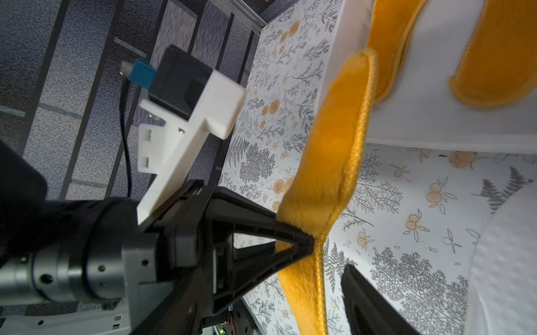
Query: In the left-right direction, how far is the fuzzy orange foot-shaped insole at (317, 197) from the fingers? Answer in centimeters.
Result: 3.1 centimeters to the right, roughly.
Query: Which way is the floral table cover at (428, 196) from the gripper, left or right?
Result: I'm going with right.
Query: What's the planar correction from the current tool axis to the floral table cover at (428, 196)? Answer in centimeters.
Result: Go 17.0 centimeters to the right and 2.8 centimeters down.
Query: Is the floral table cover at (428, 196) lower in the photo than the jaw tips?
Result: No.
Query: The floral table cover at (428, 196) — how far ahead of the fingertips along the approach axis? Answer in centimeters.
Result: Close to 10.9 centimeters.
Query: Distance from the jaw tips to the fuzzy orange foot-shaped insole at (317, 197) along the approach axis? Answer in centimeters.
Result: 4.4 centimeters in the pointing direction.
